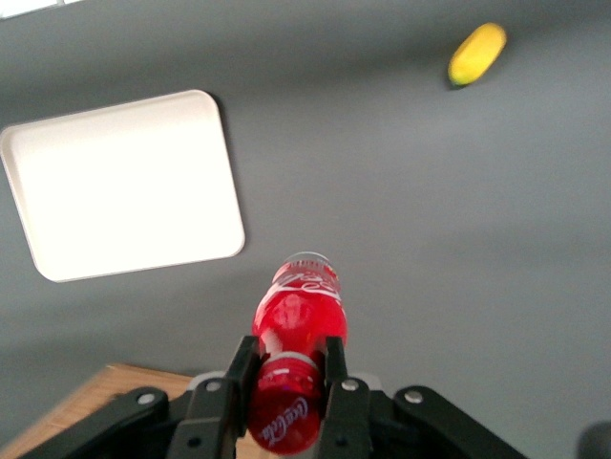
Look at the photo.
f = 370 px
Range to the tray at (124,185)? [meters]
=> 0.590
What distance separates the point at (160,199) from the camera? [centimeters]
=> 59.0
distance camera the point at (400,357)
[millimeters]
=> 614
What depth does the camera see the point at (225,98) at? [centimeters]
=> 55.4
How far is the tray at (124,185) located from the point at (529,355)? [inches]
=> 28.1
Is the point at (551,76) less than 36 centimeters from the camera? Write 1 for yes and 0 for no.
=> 0
